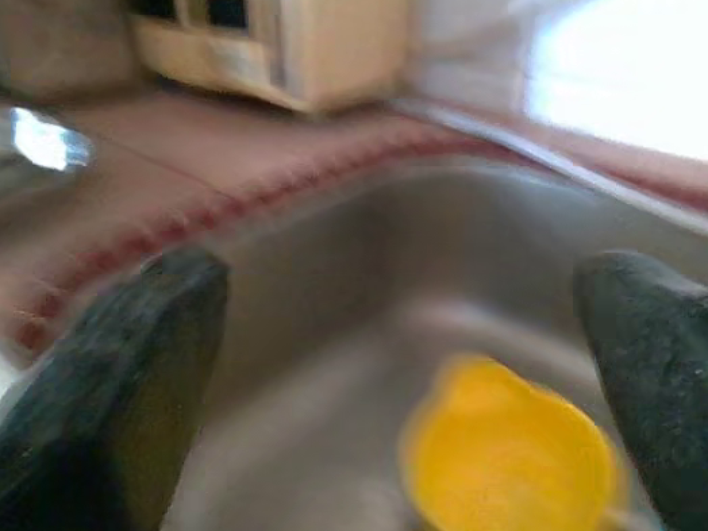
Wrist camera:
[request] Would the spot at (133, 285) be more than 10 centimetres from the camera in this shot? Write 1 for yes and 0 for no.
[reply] 0
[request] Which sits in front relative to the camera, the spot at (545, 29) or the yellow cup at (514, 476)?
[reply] the yellow cup at (514, 476)
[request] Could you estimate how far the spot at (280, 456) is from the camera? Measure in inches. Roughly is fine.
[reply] about 14 inches
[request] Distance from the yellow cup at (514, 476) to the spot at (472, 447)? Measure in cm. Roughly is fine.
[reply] about 3 centimetres
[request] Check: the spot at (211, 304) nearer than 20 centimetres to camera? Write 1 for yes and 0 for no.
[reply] 1
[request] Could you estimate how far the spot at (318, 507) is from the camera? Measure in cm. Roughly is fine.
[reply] about 32 centimetres
